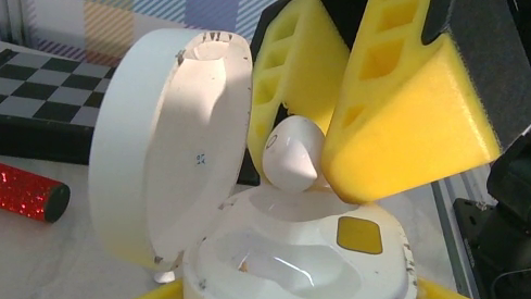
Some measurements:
Operator: Tell me if the white earbud is wider than 3 centimetres.
[1] No
[2] Yes
Robot: [1] No
Operator: From the camera, how far is the hinged lid?
[1] 8 centimetres
[2] 4 centimetres
Robot: [1] 8 centimetres
Operator: The white earbud is how far from the camera?
[1] 10 centimetres
[2] 18 centimetres
Robot: [1] 10 centimetres
